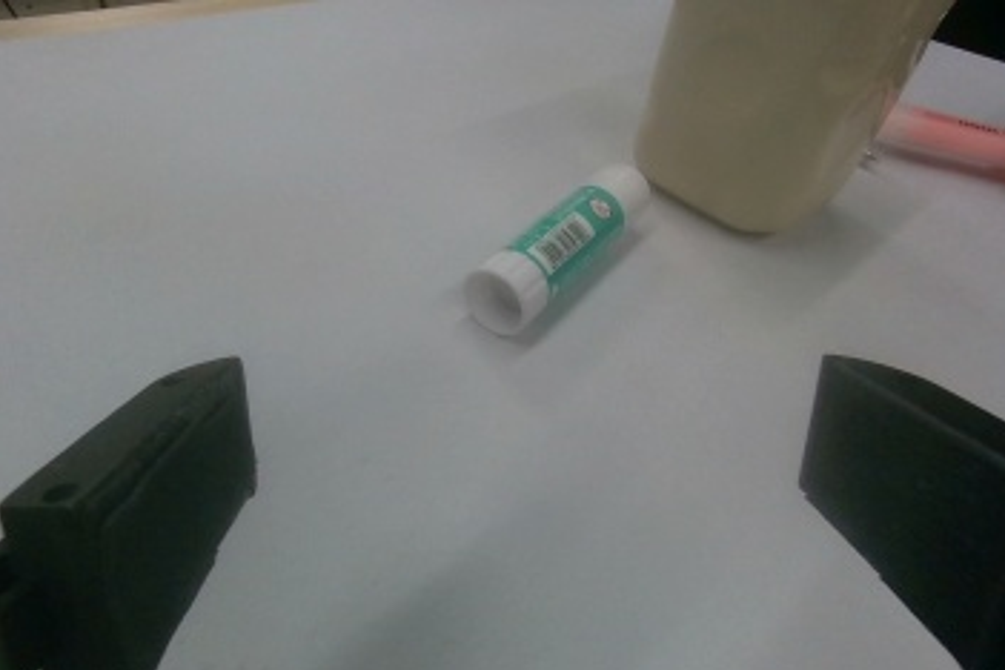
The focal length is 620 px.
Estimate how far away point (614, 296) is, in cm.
23.1
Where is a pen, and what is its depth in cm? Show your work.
Position in the image: (931, 136)
Endpoints: (973, 168), (986, 124)
Apparent span = sqrt((986 - 973)**2 + (168 - 124)**2) = 46 px
Real span ~ 2.3 cm
Depth = focal length * real span / apparent span = 620 * 2.3 / 46 = 31.0 cm
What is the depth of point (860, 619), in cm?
15.2
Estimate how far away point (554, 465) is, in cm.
17.5
